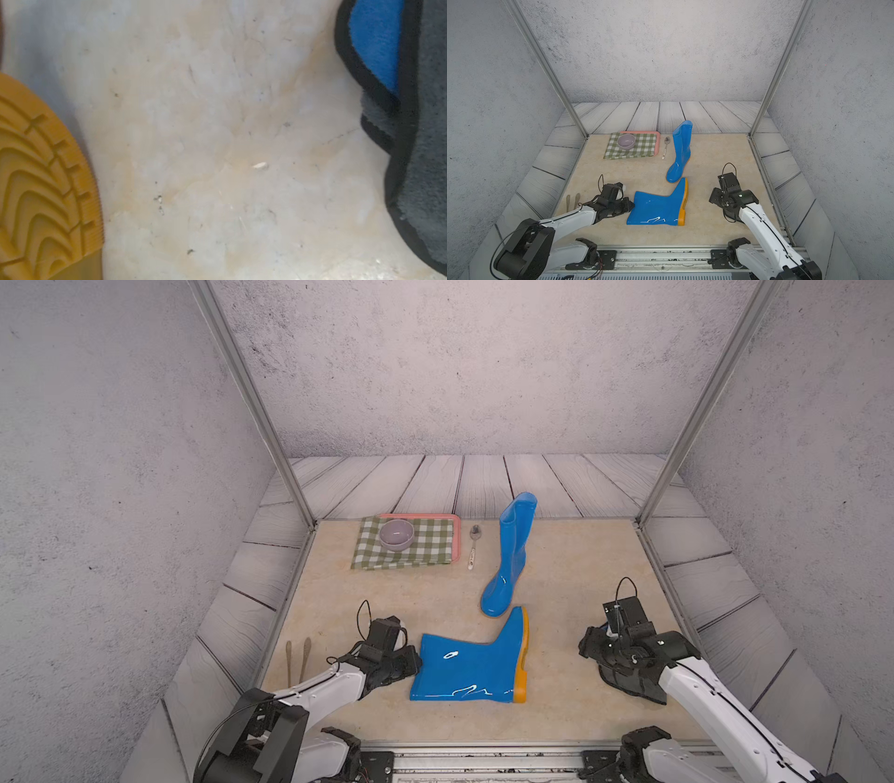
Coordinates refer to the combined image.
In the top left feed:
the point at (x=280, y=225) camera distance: 190mm.
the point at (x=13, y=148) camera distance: 192mm.
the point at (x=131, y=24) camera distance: 214mm.
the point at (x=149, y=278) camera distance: 230mm.
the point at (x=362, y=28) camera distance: 143mm.
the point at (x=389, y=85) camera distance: 133mm.
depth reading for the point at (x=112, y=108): 227mm.
